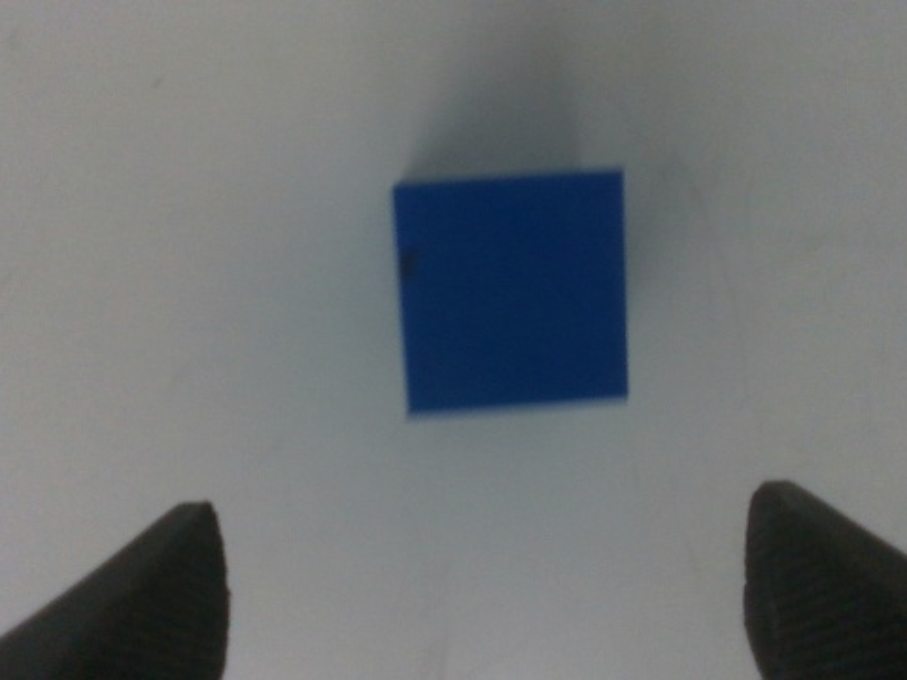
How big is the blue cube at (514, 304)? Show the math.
Actual span: about 4.8 cm
Endpoints: (506, 179), (521, 403)
Span in the image = sqrt((521 - 506)^2 + (403 - 179)^2) = 225 px
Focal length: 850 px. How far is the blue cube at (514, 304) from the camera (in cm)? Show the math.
Distance from the camera = focal length * actual span / span in the image = 850 * 4.8 / 225 = 18.1 cm
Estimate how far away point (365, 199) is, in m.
0.227
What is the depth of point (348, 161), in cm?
22.5
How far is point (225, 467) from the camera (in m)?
0.237
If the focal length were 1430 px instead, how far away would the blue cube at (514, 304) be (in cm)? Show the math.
Distance from the camera = focal length * actual span / span in the image = 1430 * 4.8 / 225 = 30.5 cm
